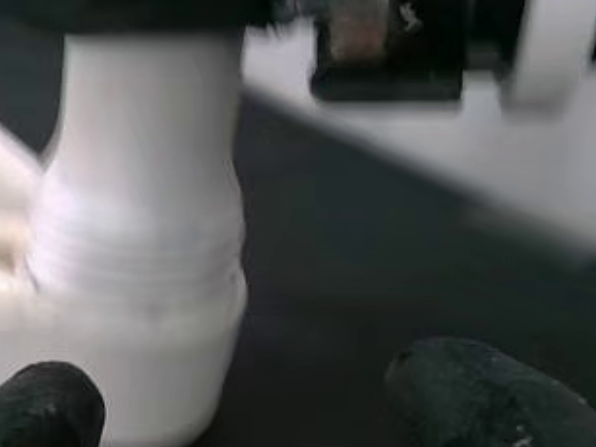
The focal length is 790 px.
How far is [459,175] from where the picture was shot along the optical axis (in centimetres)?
49.1

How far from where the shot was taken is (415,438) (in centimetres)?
8.7

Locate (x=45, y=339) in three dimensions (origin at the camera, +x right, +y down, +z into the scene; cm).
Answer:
(-6.3, 2.9, 18.7)

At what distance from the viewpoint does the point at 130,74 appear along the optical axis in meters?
0.163

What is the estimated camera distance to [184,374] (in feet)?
0.668

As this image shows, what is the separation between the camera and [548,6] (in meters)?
0.125

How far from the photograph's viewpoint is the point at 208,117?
17.9cm

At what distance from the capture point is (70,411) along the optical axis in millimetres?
82

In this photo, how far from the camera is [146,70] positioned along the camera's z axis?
6.38 inches

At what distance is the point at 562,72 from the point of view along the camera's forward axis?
5.20 inches

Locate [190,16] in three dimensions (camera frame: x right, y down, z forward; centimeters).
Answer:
(-1.9, -3.5, 13.5)

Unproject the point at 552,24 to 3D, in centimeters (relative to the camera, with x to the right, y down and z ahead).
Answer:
(3.8, -2.9, 12.7)
